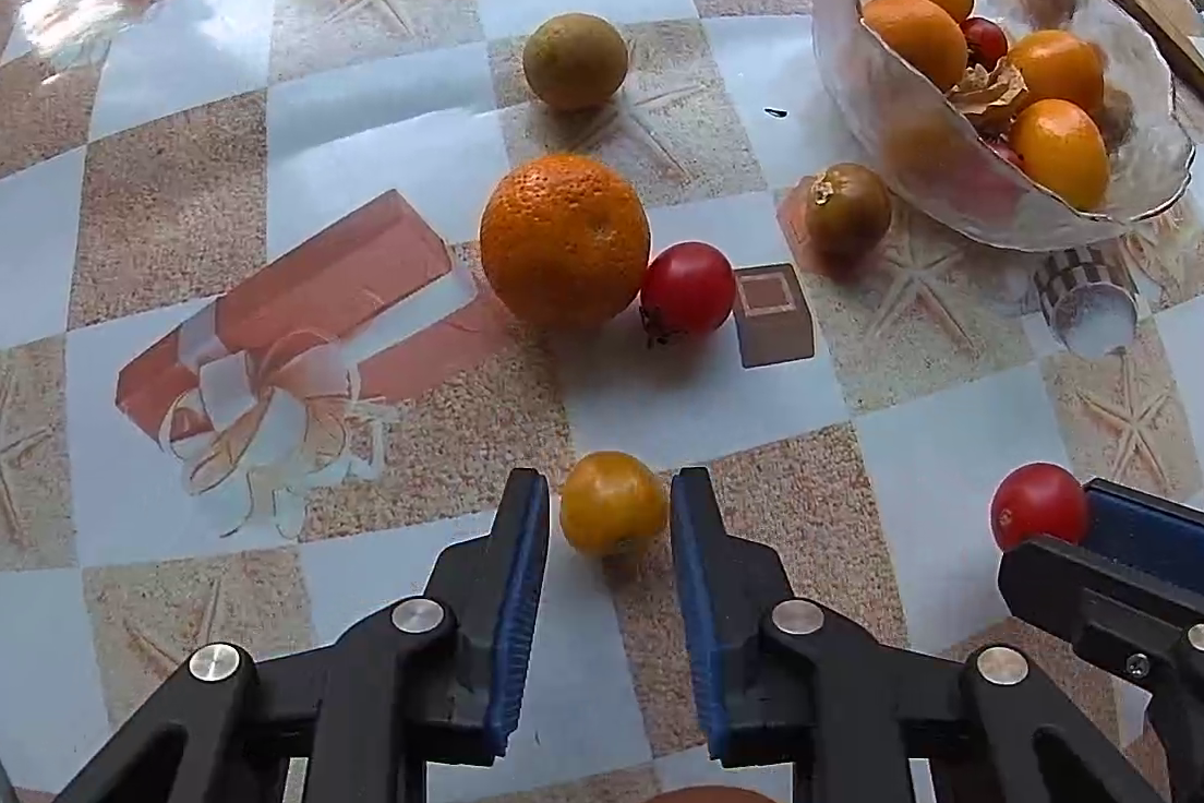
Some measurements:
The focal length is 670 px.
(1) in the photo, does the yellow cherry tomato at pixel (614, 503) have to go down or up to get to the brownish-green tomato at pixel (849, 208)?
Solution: up
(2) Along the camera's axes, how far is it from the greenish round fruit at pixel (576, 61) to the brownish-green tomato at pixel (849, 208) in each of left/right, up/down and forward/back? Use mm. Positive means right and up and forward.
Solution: [67, -38, -5]
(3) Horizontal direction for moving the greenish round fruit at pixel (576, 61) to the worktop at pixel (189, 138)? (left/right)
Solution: left
